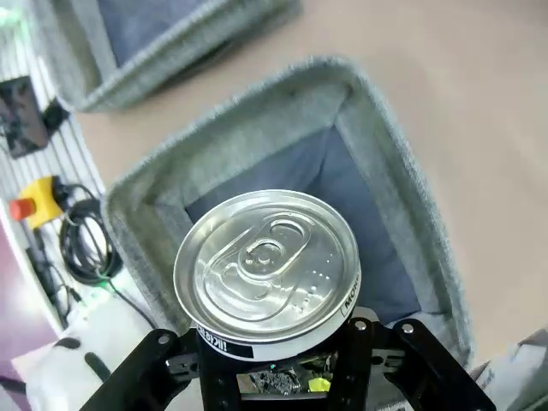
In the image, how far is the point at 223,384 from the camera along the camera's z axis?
7.9 centimetres

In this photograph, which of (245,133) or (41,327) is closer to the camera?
(245,133)

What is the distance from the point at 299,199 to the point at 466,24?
27.5 cm

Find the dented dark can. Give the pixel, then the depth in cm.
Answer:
(267, 264), 9.5 cm

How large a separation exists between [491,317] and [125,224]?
390 mm

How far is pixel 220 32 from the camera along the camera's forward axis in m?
0.21

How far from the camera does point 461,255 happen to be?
0.27m

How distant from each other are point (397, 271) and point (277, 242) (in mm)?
212

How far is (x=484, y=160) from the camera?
0.816 feet

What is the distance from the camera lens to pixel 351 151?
0.842ft

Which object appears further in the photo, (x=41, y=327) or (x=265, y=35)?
(x=41, y=327)

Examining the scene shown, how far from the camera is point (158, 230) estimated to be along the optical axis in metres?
0.28

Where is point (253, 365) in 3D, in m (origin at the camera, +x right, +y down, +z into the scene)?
(-0.006, 0.046, 0.085)

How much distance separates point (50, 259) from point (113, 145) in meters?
0.38

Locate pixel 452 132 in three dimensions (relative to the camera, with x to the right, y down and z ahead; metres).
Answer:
(0.164, -0.073, 0.248)

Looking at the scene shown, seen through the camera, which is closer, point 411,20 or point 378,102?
point 378,102

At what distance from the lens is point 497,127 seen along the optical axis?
239 mm

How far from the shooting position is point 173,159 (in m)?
0.25
